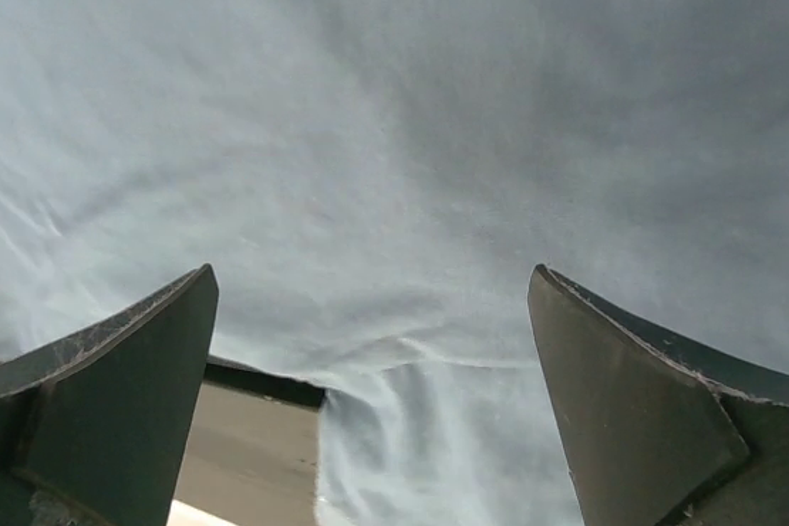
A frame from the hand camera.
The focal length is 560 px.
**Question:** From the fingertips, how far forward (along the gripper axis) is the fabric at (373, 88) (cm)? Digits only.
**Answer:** 7.7

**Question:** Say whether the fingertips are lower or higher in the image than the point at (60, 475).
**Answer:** higher

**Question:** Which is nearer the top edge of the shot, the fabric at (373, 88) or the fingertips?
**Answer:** the fabric at (373, 88)

